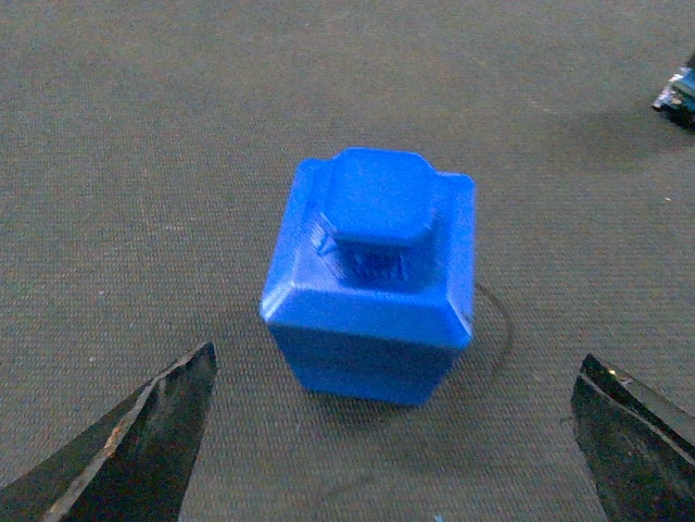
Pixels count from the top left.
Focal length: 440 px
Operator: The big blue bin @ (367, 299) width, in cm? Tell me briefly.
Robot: To fit around the big blue bin @ (367, 299), the fingers should spread 4.6 cm.
